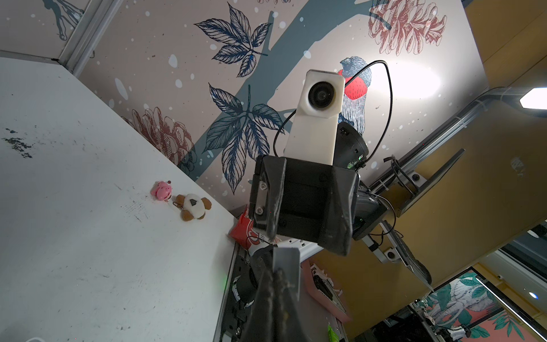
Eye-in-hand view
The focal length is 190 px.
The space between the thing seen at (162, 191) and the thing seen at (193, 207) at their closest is 0.032 m.
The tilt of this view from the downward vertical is 76°.
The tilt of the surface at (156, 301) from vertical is 90°.
